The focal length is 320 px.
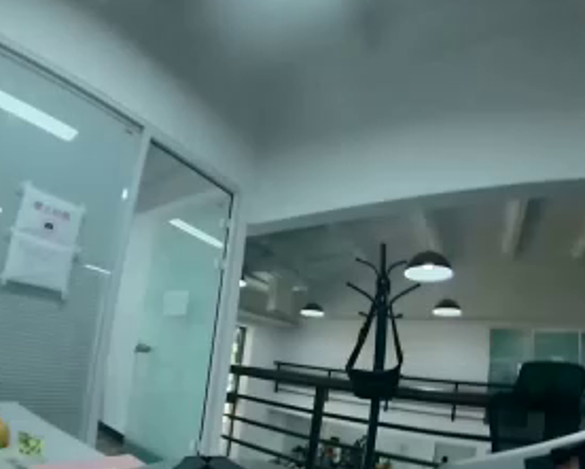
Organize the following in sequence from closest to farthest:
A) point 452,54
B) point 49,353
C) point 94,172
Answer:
point 49,353 → point 94,172 → point 452,54

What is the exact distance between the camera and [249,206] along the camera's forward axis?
2.723 m

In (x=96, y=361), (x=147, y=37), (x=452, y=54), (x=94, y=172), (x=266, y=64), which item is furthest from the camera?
(x=266, y=64)

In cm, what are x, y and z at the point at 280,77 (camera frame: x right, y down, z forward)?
(-5.6, -136.5, 277.6)

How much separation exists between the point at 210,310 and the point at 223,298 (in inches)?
5.61

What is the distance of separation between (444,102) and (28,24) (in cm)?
257.3

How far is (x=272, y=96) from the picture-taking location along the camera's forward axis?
3003 mm

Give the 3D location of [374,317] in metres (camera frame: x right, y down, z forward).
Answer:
(0.447, 0.427, 1.711)

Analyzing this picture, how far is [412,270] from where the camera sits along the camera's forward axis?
355.5cm

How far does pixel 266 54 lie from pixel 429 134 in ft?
4.516

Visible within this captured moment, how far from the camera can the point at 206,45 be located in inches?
94.60

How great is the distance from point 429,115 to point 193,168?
168.2cm

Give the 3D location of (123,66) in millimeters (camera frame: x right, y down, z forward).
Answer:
(-993, -1119, 1795)

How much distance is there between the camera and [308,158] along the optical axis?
2629mm

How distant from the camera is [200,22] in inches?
86.93

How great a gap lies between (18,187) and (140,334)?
1831 millimetres

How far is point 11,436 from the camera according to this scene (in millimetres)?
520

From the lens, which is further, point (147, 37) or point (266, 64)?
point (266, 64)

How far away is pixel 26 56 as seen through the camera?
1222 millimetres

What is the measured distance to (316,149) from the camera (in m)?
2.616

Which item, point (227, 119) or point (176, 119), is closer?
point (176, 119)

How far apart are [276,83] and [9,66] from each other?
6.986ft
